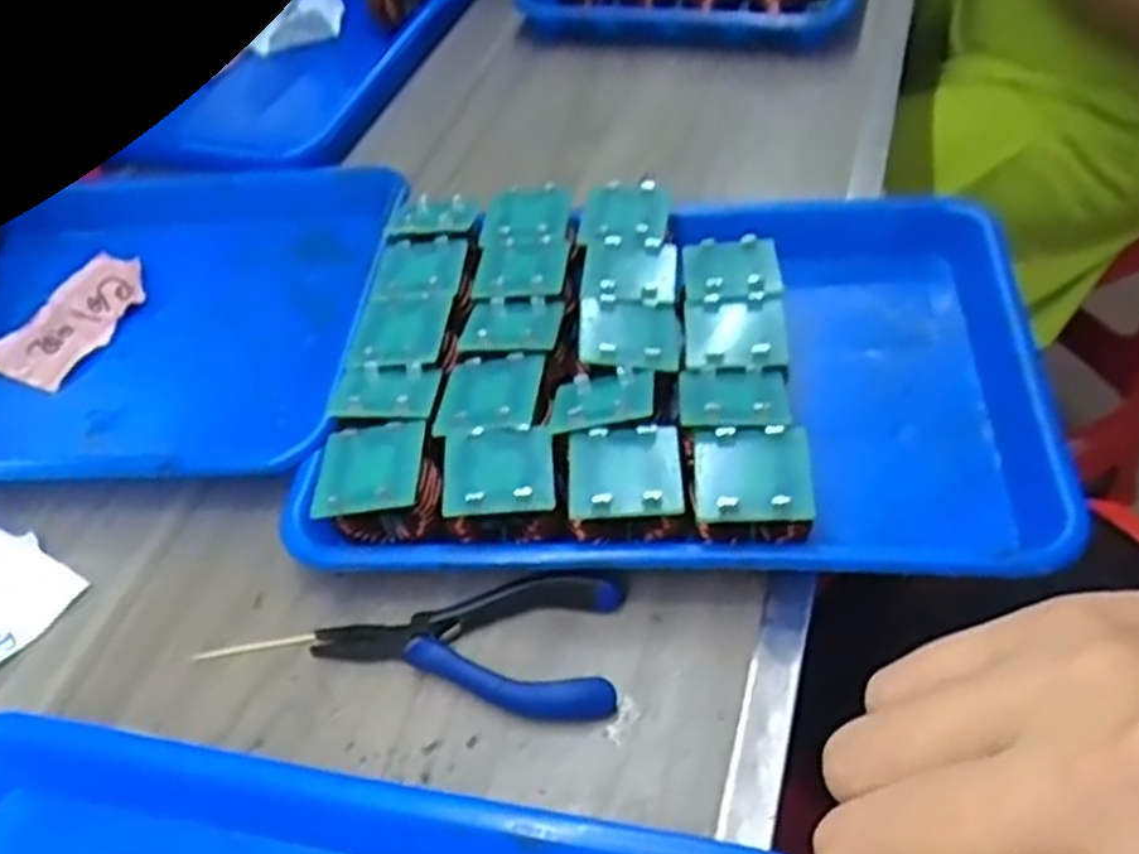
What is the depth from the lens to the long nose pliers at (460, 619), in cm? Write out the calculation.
Edges: (313, 655), (602, 678)
Real size across the view ≈ 11.9 cm
Apparent size = √((602 - 313)² + (678 - 655)²) = 290 px
Focal length ≈ 950 px
Distance = focal length · real size / apparent size = 950 · 11.9 / 290 = 39.0 cm
